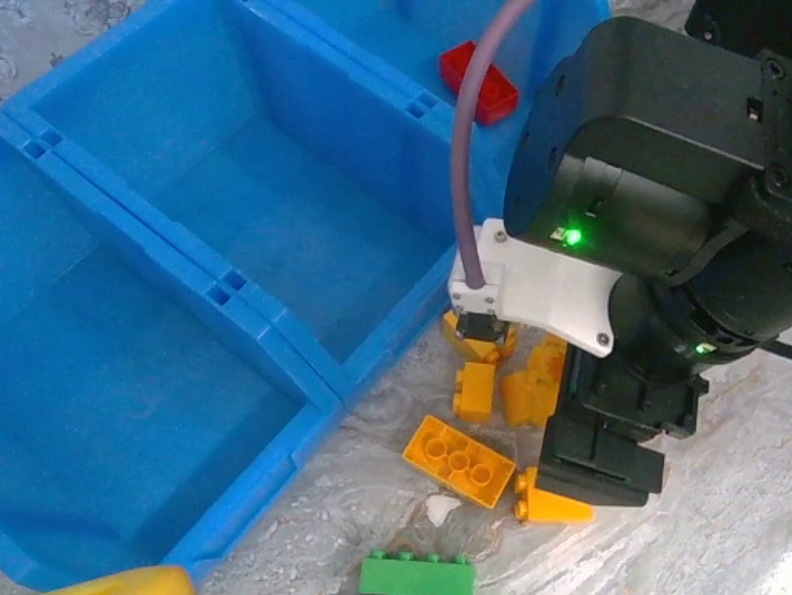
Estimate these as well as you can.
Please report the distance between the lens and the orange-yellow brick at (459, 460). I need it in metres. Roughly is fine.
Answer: It's roughly 0.38 m from the lens.
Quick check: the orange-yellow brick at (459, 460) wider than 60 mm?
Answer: no
